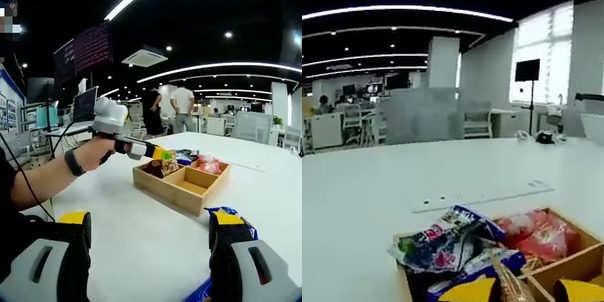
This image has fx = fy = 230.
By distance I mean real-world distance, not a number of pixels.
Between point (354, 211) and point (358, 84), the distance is 671 cm.
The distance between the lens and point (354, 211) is 38 cm.
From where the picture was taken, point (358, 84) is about 617 cm away.
